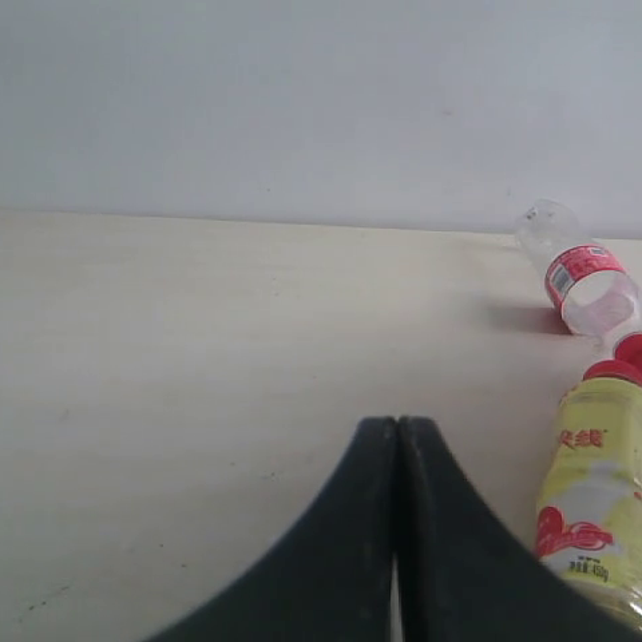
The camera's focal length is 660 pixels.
In image terms, is the bottle near (602,507) left of the end effector? Reply YES or NO. NO
In the end effector frame, what up/down move lines me up with the bottle near (602,507), in inches? down 5.0 in
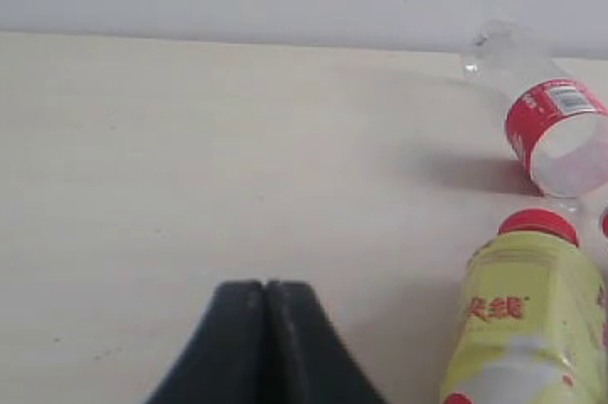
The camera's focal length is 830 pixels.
In image terms, is the bottle near (575,150) left of the end effector? Reply YES or NO. NO
